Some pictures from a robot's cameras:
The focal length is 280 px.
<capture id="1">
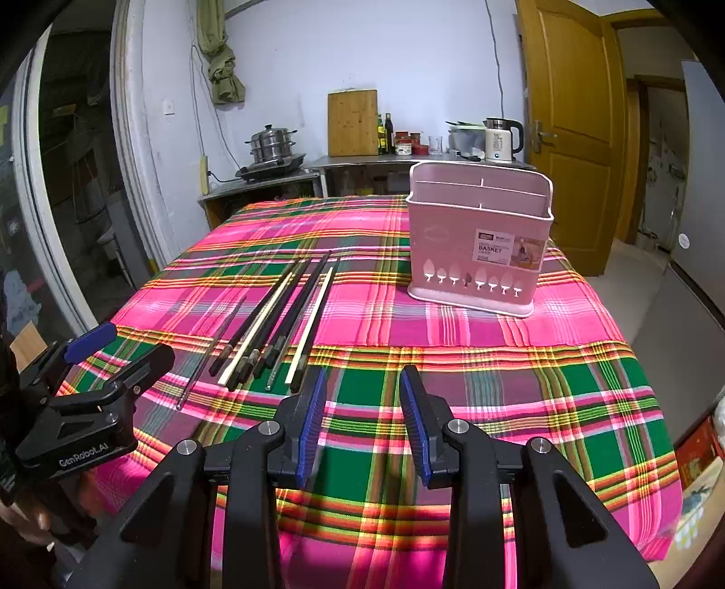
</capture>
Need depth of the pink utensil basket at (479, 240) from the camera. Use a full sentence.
The camera's distance to the pink utensil basket at (479, 240) comes out to 241 mm.
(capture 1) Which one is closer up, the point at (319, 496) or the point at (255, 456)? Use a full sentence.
When the point at (319, 496) and the point at (255, 456) are compared by distance to the camera, the closer is the point at (255, 456).
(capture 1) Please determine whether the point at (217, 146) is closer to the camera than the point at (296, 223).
no
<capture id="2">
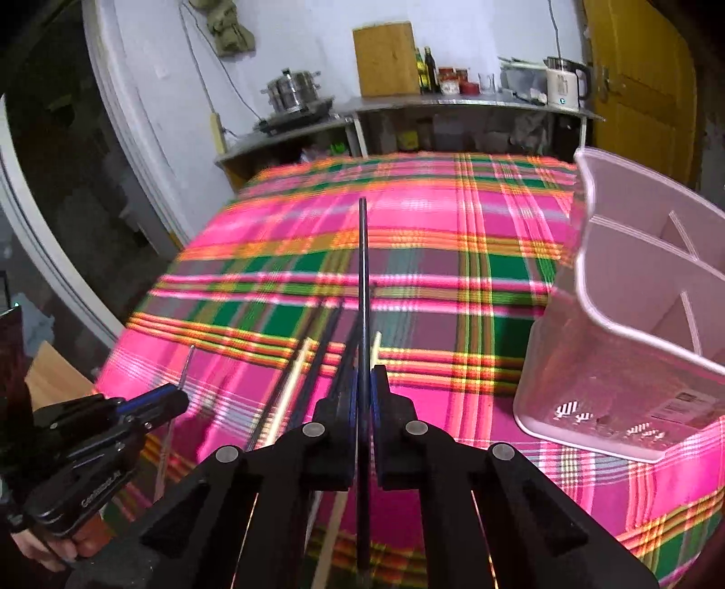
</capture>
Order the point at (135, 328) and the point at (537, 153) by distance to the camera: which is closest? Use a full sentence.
Comparing the point at (135, 328) with the point at (537, 153), the nearer to the camera is the point at (135, 328).
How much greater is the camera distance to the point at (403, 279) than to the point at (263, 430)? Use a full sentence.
Along the optical axis, the point at (403, 279) is offset behind the point at (263, 430) by 67 mm.
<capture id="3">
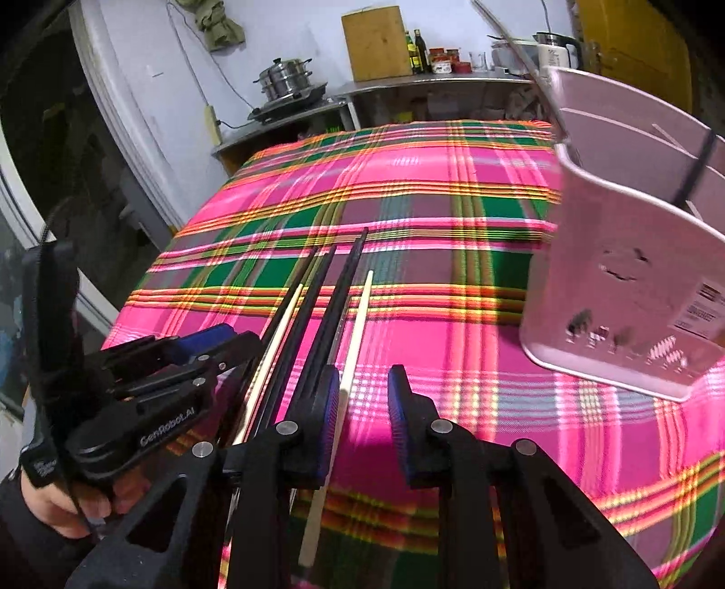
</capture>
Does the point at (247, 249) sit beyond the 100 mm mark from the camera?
yes
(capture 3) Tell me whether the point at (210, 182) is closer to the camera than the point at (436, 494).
no
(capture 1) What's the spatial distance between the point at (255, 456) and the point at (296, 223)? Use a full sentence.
In the real scene, the point at (255, 456) and the point at (296, 223) are separated by 547 mm, point to point.
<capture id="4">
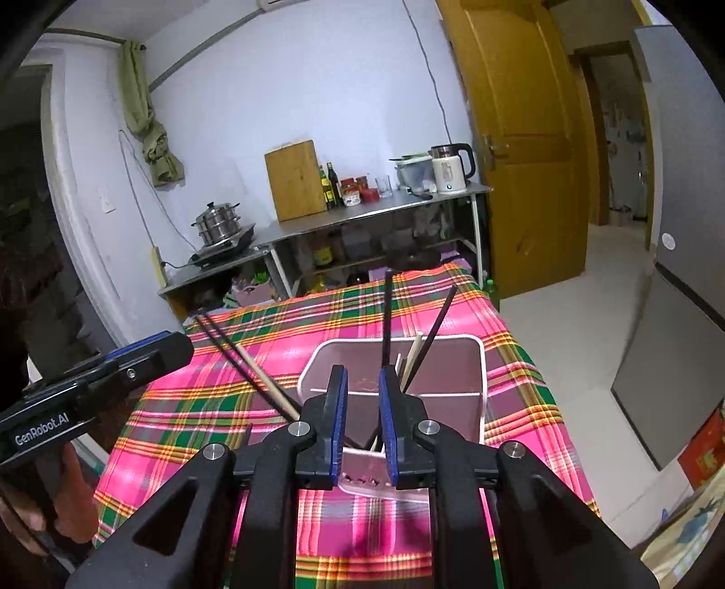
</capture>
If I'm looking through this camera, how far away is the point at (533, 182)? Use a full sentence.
From the viewpoint of this photo, the point at (533, 182) is 1214 mm away.
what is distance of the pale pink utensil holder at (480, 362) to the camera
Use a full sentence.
By my estimate, the pale pink utensil holder at (480, 362) is 193 mm from the camera.
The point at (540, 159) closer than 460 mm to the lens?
no
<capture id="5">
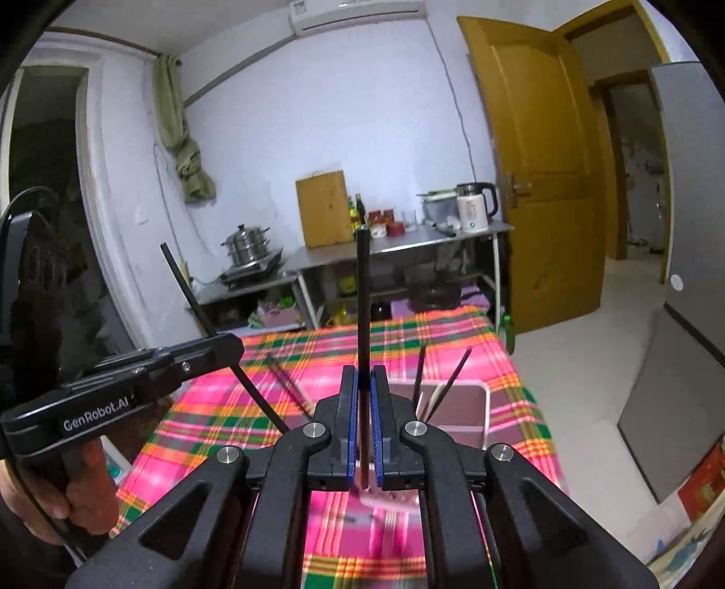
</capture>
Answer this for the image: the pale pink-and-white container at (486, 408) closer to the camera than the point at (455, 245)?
yes
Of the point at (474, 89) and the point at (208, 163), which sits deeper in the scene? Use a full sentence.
Between the point at (474, 89) and the point at (208, 163), the greater distance from the camera belongs to the point at (208, 163).
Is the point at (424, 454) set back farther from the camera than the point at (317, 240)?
no
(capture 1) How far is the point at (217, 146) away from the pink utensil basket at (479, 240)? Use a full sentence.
Taking depth into account, the point at (217, 146) and the pink utensil basket at (479, 240) are 1780 mm apart.
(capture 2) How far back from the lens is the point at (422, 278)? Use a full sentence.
The camera's distance to the point at (422, 278) comes out to 243 mm.
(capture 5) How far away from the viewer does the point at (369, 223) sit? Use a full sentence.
The point at (369, 223) is at a depth of 1617 mm.
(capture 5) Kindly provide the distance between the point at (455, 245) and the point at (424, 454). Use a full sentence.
The point at (455, 245) and the point at (424, 454) sit about 1596 mm from each other.
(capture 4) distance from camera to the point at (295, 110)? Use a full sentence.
The distance between the lens and the point at (295, 110) is 1303 mm.
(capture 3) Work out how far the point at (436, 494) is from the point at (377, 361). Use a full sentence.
Between the point at (436, 494) and the point at (377, 361), the distance is 83 mm.
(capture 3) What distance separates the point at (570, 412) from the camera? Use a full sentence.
The camera's distance to the point at (570, 412) comes out to 107 mm.
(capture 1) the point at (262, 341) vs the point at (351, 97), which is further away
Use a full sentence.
Of the point at (262, 341) and the point at (351, 97), the more distant from the viewpoint is the point at (351, 97).
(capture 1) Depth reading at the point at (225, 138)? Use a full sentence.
The point at (225, 138) lies at roughly 1451 mm from the camera.
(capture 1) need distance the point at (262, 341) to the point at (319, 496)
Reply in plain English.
Straight-line distance, the point at (262, 341) to the point at (319, 496): 167 mm.
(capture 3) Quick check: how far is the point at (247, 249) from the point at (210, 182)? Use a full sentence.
From the point at (247, 249) to the point at (210, 182) it is 1219 mm.
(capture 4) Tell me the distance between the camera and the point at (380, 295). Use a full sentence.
The estimated depth of the point at (380, 295) from the camera is 591 mm.
